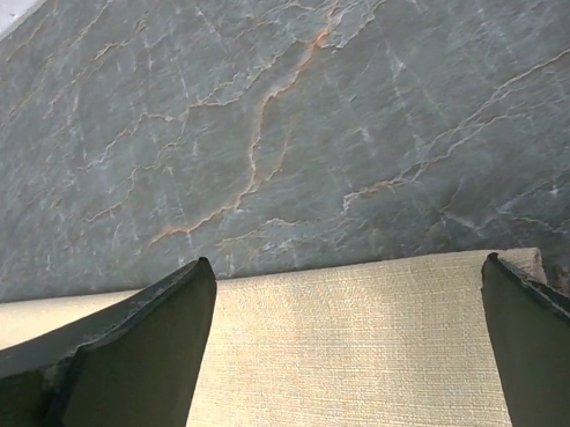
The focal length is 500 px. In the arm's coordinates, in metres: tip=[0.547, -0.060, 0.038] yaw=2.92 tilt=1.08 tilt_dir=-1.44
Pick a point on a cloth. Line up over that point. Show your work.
Cloth: at (347, 399)
Going straight down, the gripper lands at: (395, 268)
Offset right in the image ≈ -0.021 m
Offset up in the image ≈ -0.048 m
Image right, in the arm's axes = (cos(yaw), sin(yaw)) = (cos(2.92), sin(2.92)) = (-0.976, 0.220)
Image up, in the arm's axes = (-sin(yaw), cos(yaw)) = (-0.220, -0.976)
Move = offset right * image right + offset up * image up = -0.021 * (-0.976, 0.220) + (-0.048) * (-0.220, -0.976) = (0.031, 0.042) m
New position = tip + move = (0.547, -0.060) + (0.031, 0.042) = (0.578, -0.018) m
Length of the move = sqrt(0.031^2 + 0.042^2) = 0.052 m
Lined up already (within 0.02 m)? 0.052 >= 0.02, so no
